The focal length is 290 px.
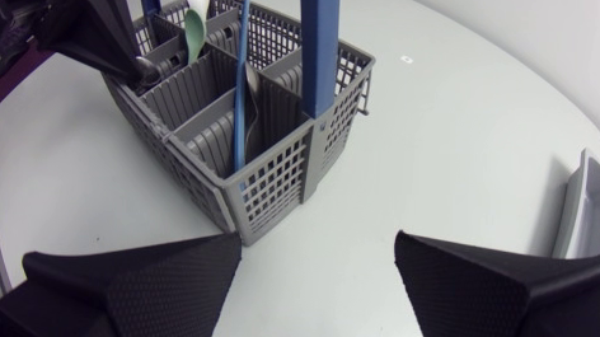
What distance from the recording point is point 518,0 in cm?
39.6

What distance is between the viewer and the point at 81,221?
239 millimetres

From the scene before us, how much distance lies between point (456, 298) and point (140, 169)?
0.995 feet

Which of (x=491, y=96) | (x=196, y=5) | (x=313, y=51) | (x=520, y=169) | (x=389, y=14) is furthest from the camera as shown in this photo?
(x=389, y=14)

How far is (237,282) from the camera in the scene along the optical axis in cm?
22.4

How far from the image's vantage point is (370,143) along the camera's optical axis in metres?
0.310

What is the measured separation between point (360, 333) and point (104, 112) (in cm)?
39.2

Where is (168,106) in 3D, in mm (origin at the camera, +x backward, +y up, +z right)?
(-206, 48, -103)

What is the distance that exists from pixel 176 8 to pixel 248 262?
267mm

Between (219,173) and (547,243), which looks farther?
(547,243)

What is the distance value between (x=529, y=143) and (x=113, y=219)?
0.542m

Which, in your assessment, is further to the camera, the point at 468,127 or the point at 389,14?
the point at 389,14

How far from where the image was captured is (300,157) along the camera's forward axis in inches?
7.67

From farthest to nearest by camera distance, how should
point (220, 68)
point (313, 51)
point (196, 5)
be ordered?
1. point (196, 5)
2. point (220, 68)
3. point (313, 51)

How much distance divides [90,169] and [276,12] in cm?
26.7

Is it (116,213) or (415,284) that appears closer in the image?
(415,284)

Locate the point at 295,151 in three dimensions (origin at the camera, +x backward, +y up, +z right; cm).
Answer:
(-17.9, 1.0, -0.3)

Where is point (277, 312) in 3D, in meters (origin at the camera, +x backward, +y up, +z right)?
(-0.213, -0.116, -0.019)

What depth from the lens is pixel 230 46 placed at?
27.7 cm

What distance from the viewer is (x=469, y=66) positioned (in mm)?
417

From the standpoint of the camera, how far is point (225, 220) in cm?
17.2

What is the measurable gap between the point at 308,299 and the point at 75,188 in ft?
0.920

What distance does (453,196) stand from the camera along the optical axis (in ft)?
0.909
